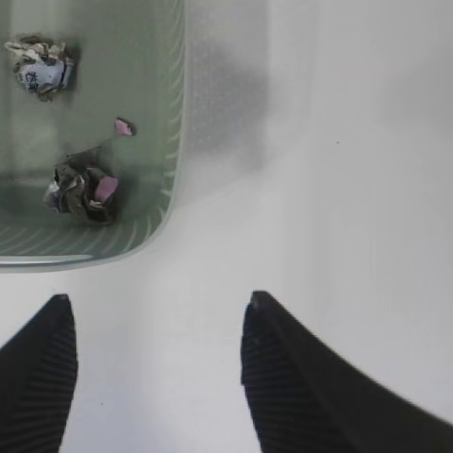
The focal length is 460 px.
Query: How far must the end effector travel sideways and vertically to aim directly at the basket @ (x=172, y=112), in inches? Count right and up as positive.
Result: (0.5, 0.4)
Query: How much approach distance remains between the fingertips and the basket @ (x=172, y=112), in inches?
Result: 7.0
